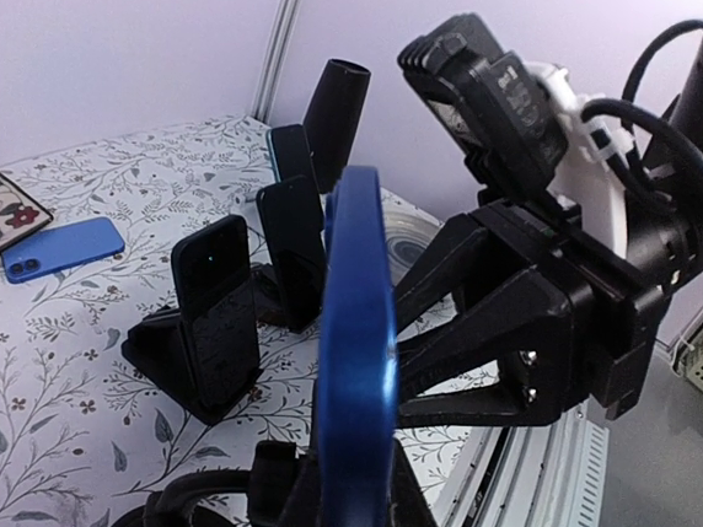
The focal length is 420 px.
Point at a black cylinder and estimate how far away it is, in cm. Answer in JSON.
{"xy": [334, 111], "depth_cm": 61.6}
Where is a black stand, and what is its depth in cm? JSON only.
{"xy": [154, 347], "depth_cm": 33.8}
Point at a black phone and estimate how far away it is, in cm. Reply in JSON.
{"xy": [212, 270], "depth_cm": 27.2}
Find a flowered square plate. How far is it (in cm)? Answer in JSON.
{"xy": [1, 215], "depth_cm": 38.5}
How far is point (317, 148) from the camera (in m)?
0.647
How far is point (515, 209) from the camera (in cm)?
16.3
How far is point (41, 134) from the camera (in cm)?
51.3
